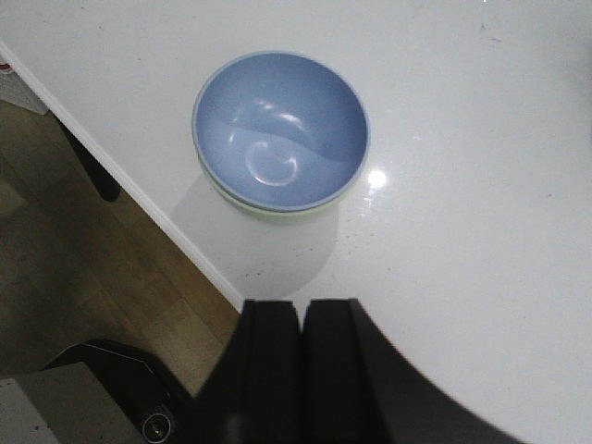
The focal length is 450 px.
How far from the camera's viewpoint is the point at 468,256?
1.246ft

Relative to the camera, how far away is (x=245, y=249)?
372mm

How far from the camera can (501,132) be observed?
0.439m

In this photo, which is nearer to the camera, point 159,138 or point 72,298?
point 159,138

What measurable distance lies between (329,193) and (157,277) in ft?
2.969

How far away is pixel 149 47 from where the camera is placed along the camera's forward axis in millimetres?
464

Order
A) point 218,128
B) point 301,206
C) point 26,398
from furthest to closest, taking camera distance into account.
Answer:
point 26,398 → point 218,128 → point 301,206

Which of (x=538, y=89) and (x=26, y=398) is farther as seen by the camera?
(x=26, y=398)

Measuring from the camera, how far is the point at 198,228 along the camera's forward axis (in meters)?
0.379

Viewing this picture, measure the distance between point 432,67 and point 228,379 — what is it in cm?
45.5

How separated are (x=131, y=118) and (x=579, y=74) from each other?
45.5 cm

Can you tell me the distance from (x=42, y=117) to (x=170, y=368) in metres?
0.835

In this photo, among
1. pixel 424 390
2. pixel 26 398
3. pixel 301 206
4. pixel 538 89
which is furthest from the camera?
pixel 26 398

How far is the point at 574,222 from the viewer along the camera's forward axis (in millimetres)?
399

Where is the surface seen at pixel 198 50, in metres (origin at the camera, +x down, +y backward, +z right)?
(-0.164, -0.466, -0.096)

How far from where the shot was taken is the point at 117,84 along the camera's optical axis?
440 mm

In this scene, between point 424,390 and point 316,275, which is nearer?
point 424,390

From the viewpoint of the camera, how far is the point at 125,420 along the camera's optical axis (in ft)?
2.663

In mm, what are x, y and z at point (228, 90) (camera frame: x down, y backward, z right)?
(-96, -363, -52)

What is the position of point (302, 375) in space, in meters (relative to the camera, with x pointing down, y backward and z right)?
(0.032, -0.089, 0.002)

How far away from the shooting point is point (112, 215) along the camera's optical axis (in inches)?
48.18

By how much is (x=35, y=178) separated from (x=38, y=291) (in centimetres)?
32.7

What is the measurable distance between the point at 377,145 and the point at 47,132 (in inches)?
47.60
